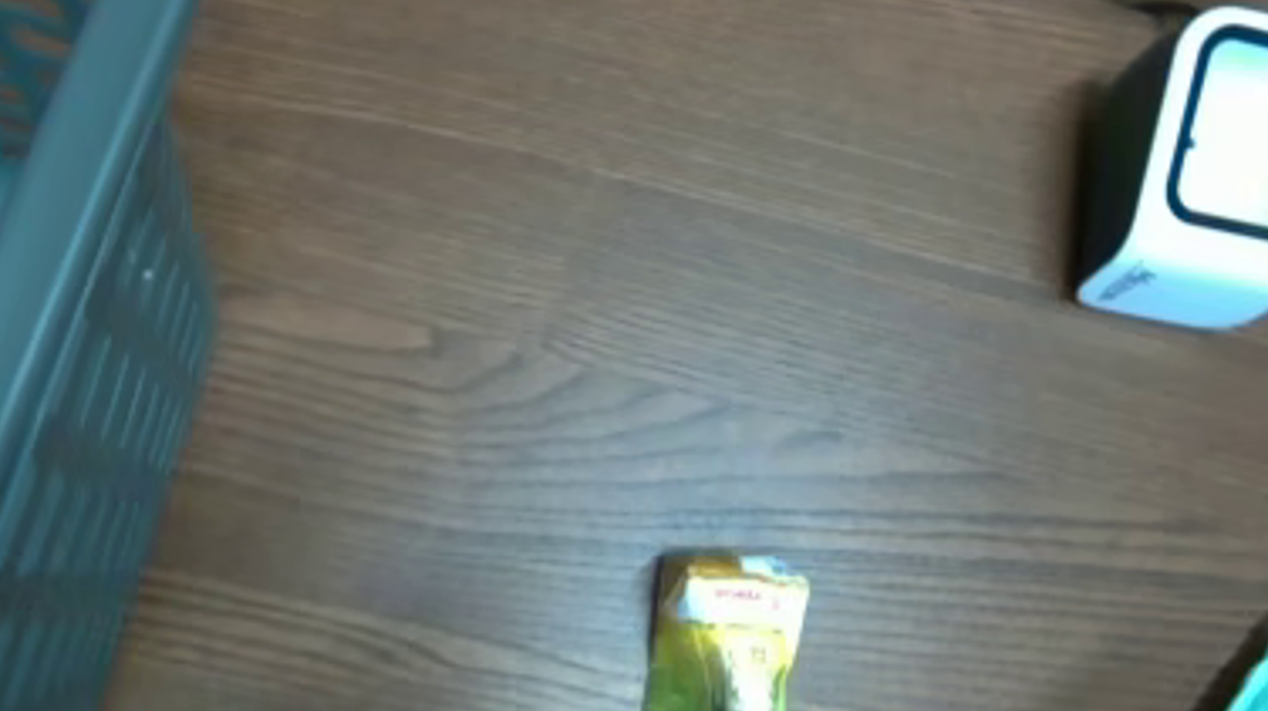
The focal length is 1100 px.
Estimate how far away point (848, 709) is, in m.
0.473
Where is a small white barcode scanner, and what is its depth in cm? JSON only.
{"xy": [1219, 139], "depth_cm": 46.6}
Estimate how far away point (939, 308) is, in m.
0.512
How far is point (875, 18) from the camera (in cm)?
53.2
